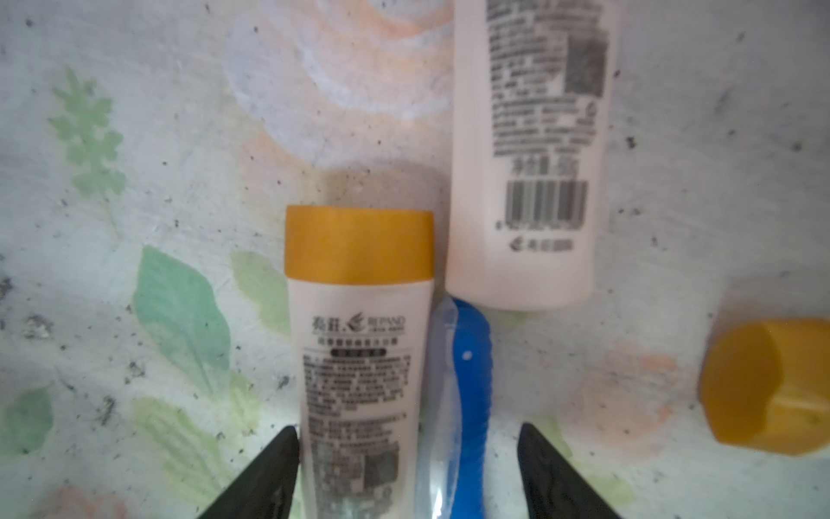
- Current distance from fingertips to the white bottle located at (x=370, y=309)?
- The white bottle located at (x=370, y=309) sits 1.9 in from the gripper's fingertips.
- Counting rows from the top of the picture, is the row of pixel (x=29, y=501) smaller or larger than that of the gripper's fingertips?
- The row number is larger for pixel (x=29, y=501).
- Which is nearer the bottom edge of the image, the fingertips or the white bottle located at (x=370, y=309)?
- The fingertips are closer to the bottom edge than the white bottle located at (x=370, y=309).
